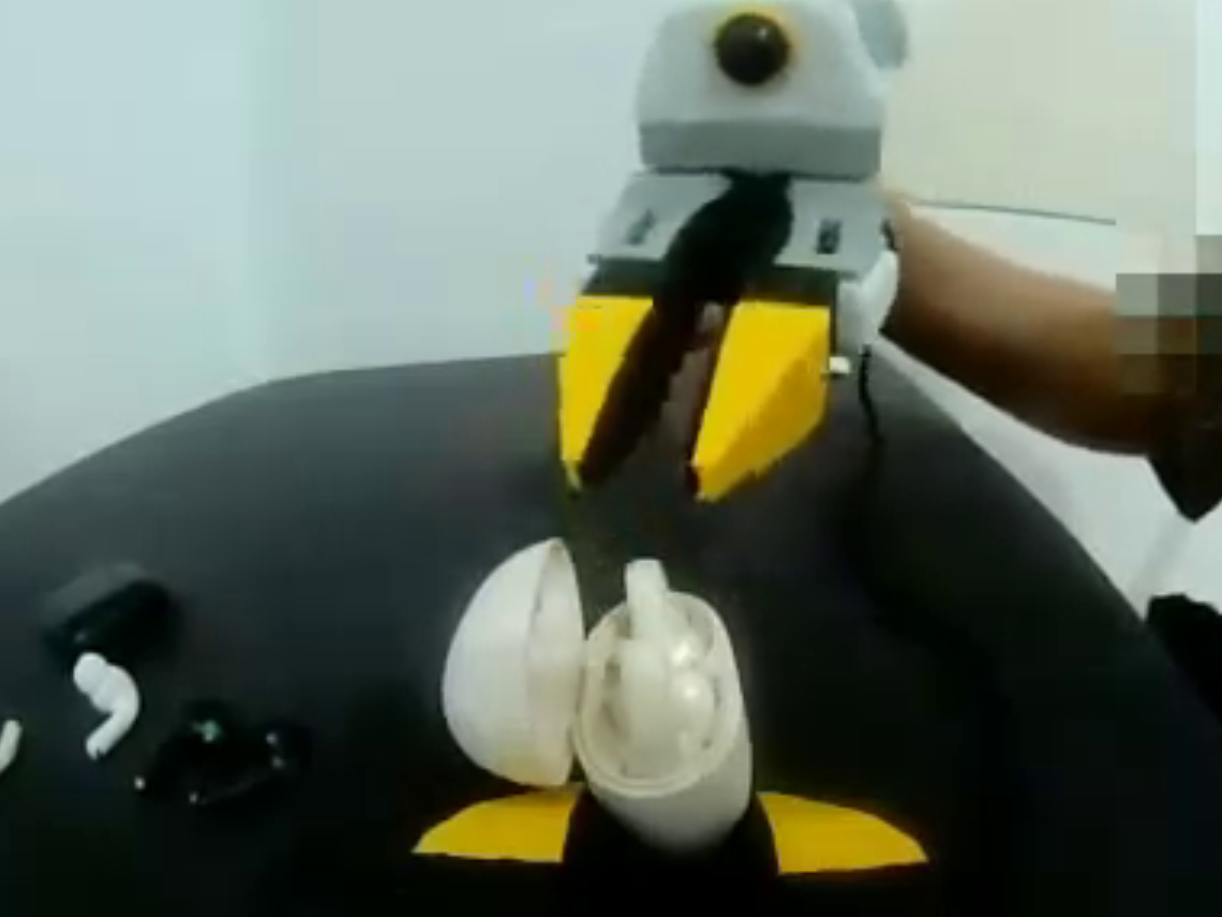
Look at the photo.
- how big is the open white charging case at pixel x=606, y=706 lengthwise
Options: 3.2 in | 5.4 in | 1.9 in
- 1.9 in
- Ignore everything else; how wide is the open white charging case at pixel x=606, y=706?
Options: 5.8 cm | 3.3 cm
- 3.3 cm
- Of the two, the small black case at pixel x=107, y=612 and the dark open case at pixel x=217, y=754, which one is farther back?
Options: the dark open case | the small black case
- the small black case
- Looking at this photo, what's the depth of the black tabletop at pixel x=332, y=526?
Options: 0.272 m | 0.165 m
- 0.272 m
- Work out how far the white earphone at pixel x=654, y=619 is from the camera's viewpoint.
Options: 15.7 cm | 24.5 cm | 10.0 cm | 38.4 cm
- 10.0 cm
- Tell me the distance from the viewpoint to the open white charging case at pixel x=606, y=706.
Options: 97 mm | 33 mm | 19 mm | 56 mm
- 97 mm
